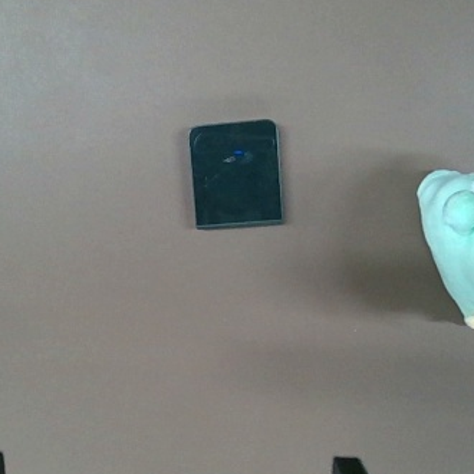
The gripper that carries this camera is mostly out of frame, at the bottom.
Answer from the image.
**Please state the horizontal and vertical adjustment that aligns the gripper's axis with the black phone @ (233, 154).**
Right by 1.3 inches, up by 4.6 inches.

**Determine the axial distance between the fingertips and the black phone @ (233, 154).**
12.1 inches.

